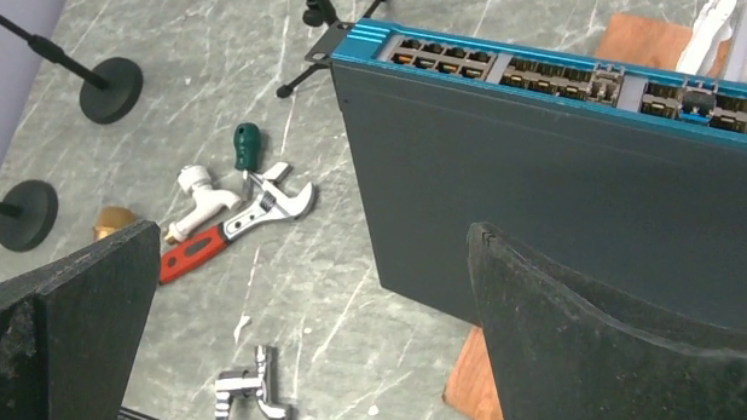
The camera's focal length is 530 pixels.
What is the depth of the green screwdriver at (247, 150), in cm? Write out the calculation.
Physical size: about 9.5 cm
Edges: (247, 122), (247, 199)
Size in the image = 199 - 122 = 77 px
Distance from the camera = focal length * physical size / size in the image = 530 * 9.5 / 77 = 65.4 cm
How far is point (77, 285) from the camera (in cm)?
10.3
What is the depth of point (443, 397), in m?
0.499
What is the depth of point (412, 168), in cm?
35.7
